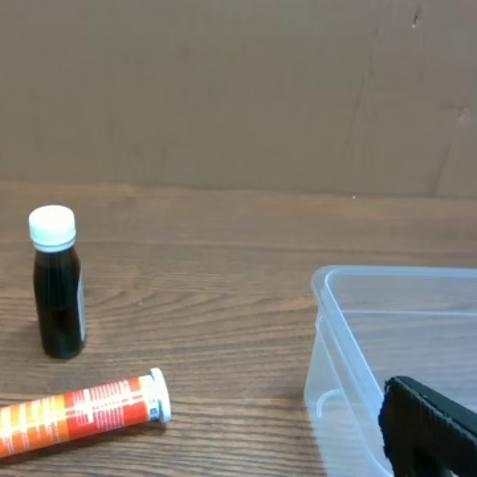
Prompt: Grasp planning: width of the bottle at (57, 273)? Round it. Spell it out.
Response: three centimetres

